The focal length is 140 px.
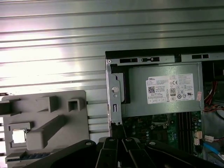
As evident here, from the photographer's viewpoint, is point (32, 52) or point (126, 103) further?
point (32, 52)

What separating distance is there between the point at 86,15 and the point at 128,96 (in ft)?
0.907

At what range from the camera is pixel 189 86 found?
0.221m

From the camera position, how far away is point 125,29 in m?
0.372

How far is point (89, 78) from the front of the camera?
372 mm

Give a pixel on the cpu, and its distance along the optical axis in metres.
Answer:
(19, 136), 0.347 metres

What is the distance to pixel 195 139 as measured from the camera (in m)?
0.365

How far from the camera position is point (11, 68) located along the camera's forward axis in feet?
1.196

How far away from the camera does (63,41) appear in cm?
36.8

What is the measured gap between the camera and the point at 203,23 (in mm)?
378

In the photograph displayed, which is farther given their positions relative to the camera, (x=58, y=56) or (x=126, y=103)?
(x=58, y=56)

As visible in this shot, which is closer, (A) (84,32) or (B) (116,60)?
(B) (116,60)

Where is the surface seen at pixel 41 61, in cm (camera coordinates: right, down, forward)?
(-18.7, -6.7, 36.7)

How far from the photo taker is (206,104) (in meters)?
0.329

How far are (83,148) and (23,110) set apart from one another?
0.337 m

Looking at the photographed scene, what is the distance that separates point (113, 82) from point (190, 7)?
1.138 ft

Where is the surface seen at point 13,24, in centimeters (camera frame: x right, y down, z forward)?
(-25.8, -16.4, 36.3)

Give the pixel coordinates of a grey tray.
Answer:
(75, 140)

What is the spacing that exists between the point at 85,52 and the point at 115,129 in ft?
0.868
